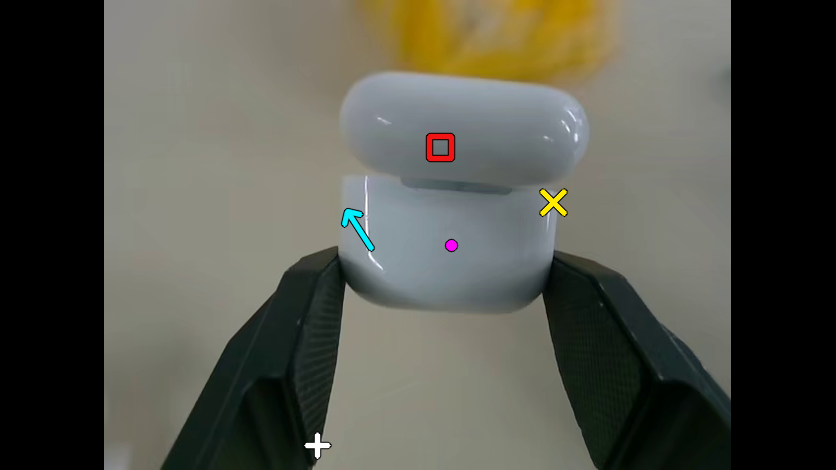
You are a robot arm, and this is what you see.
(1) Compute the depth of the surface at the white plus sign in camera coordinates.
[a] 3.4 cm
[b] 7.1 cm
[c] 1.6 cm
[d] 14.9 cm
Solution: [b]
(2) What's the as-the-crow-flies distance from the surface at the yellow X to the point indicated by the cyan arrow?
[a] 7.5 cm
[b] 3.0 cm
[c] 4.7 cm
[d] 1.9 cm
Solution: [c]
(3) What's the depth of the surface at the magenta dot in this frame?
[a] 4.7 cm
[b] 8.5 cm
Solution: [b]
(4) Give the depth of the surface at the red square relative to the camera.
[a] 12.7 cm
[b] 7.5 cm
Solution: [b]
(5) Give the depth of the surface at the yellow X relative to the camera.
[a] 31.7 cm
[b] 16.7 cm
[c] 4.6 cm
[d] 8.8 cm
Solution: [d]
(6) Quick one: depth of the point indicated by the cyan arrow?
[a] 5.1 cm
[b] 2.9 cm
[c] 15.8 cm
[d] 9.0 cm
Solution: [d]
